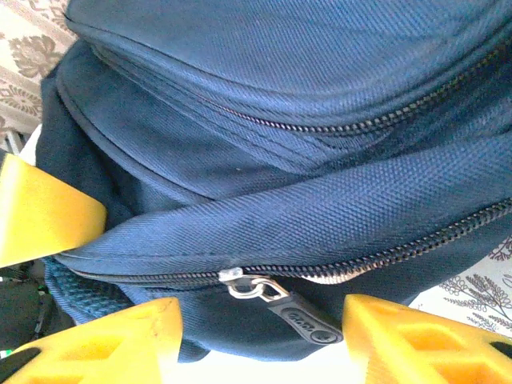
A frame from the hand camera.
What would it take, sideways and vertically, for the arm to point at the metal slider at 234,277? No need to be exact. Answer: For a straight-on approach to the metal slider at 234,277, shift the end effector 1 cm to the left and 1 cm up.
